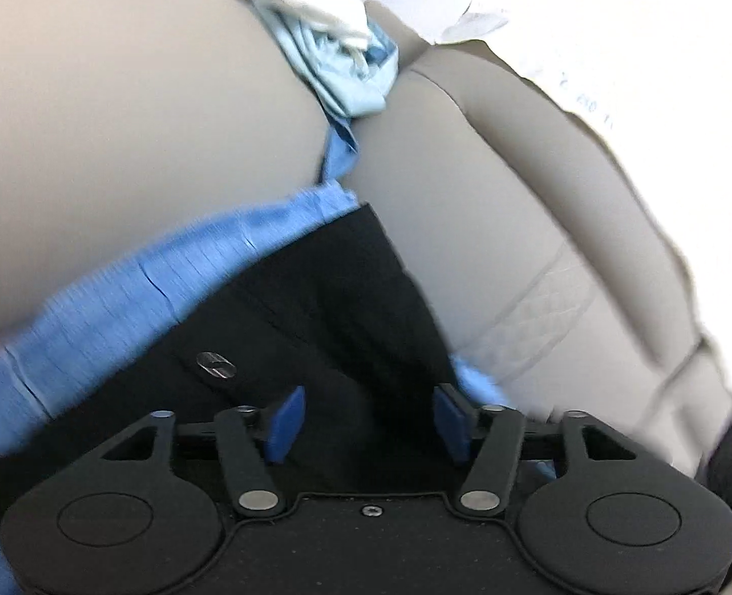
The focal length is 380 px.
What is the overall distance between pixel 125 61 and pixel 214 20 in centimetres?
11.9

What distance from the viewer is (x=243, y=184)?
0.937ft

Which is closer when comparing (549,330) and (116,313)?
(116,313)

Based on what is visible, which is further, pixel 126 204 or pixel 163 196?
pixel 163 196

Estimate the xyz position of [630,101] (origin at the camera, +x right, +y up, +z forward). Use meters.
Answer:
(0.454, 0.342, 0.466)

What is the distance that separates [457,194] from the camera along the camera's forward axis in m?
0.457

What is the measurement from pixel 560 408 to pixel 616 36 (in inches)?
28.23

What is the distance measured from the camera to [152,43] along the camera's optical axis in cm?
16.8

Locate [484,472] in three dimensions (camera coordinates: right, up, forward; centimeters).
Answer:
(2.4, -3.5, 6.8)

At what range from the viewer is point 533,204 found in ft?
1.529

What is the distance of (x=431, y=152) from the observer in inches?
18.04

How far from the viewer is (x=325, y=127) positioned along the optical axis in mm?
402

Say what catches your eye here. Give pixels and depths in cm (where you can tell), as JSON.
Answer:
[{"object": "metal button", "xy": [216, 366]}, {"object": "black pants", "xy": [321, 325]}, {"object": "blue sheet", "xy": [121, 305], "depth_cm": 18.8}]

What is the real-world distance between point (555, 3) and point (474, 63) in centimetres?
36.7

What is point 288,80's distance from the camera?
1.058 feet

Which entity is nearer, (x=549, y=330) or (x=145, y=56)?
(x=145, y=56)

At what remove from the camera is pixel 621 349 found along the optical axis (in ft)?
1.604

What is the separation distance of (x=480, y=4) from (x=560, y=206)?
0.402 m
